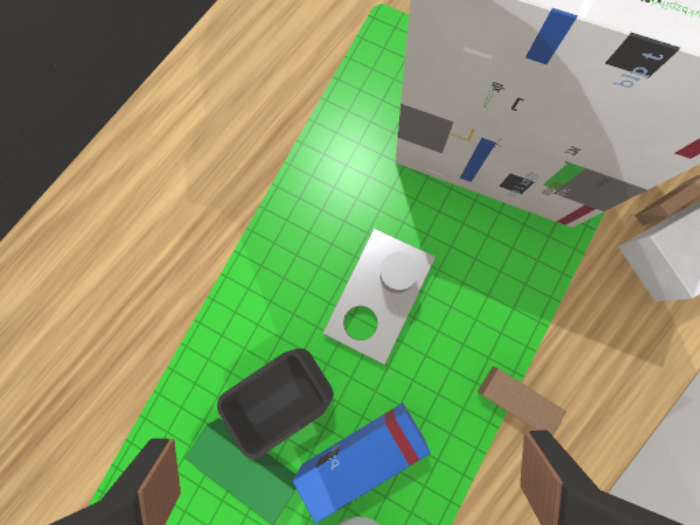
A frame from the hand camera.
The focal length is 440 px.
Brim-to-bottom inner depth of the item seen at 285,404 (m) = 0.041
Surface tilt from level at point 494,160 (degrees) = 90
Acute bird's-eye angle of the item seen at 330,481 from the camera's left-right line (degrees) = 31
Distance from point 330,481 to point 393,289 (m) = 0.150
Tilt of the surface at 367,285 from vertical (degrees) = 90
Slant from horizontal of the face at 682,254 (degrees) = 0
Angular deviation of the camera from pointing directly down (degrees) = 9
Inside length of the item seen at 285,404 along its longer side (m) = 0.070
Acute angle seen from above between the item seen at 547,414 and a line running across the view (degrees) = 33
